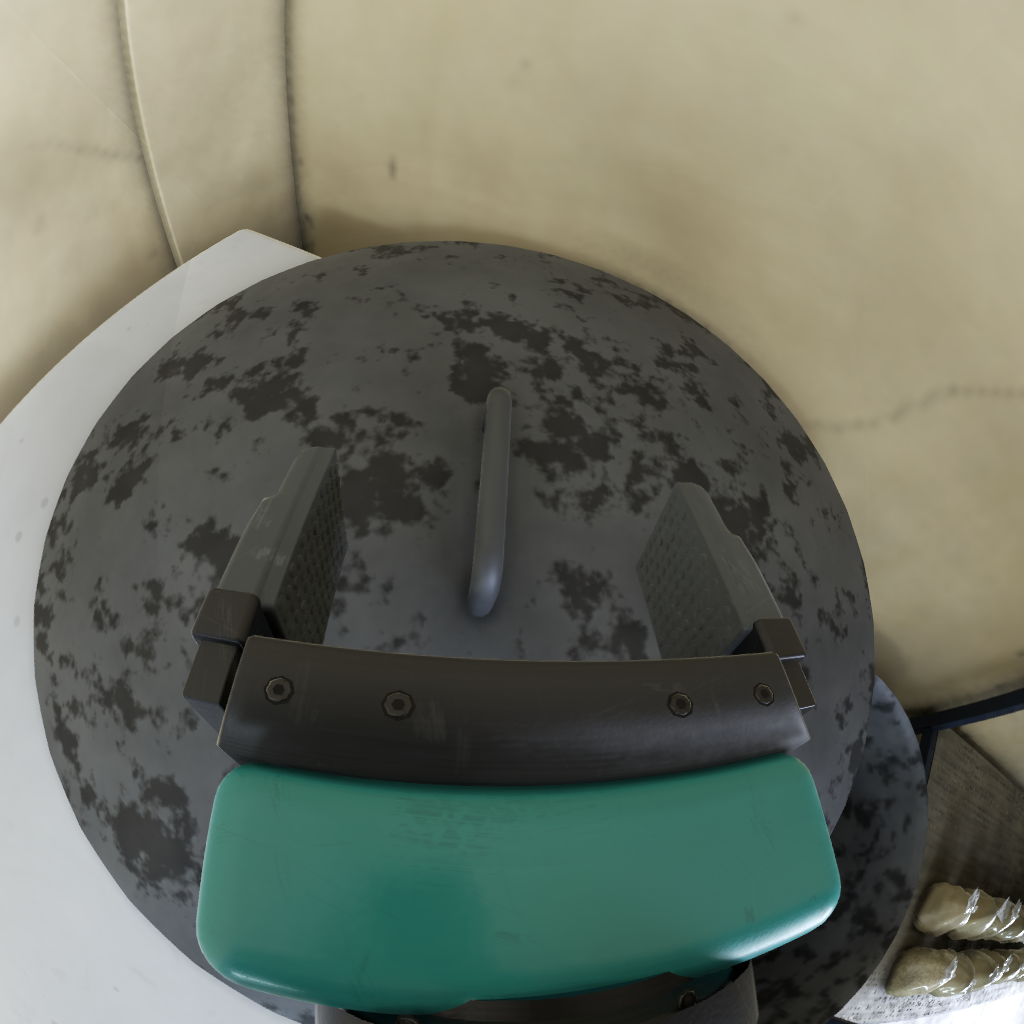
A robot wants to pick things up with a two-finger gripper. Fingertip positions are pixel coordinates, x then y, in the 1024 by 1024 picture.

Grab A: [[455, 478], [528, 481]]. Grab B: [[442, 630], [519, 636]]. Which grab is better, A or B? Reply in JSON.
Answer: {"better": "A", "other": "slips"}

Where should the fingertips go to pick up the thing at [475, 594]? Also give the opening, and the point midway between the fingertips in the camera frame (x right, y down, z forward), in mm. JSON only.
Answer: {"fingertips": [[455, 503], [523, 509]], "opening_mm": 33, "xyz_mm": [-11, -2, 215]}

